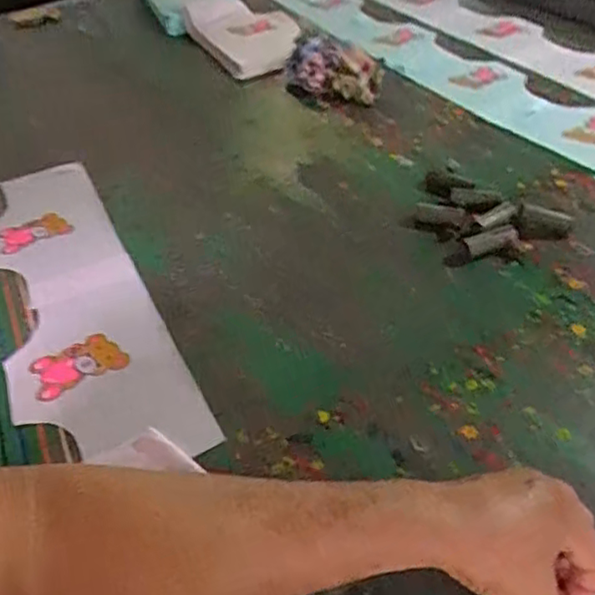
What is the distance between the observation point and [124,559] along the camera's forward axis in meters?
0.30

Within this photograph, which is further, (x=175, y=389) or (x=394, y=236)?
(x=394, y=236)

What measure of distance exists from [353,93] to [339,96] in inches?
0.99

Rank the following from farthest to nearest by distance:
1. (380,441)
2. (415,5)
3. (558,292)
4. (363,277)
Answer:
1. (415,5)
2. (363,277)
3. (558,292)
4. (380,441)

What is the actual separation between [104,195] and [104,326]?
1.049 feet

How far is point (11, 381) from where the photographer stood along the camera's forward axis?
0.58m

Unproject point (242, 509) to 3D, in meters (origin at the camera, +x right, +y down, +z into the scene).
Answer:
(-0.029, 0.113, 0.329)

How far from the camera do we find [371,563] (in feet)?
1.09

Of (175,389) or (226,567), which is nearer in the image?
(226,567)

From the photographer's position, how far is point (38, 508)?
0.29 m

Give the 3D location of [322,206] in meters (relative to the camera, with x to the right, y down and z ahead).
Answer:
(0.032, -0.117, 0.797)

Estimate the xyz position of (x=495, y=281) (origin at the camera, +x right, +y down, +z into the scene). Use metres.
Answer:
(0.212, -0.017, 0.659)

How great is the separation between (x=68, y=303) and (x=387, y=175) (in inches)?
17.57

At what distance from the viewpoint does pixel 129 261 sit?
0.72m

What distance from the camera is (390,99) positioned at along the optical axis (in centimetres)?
101.2

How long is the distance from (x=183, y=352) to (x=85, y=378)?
0.09m

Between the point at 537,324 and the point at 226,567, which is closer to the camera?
the point at 226,567

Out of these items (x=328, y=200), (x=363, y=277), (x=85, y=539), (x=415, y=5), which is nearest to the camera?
(x=85, y=539)

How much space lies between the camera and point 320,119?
99.6 centimetres

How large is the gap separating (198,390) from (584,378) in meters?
0.35

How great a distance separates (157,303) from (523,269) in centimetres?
39.9

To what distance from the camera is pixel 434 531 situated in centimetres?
33.7

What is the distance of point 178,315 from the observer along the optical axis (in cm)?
64.4
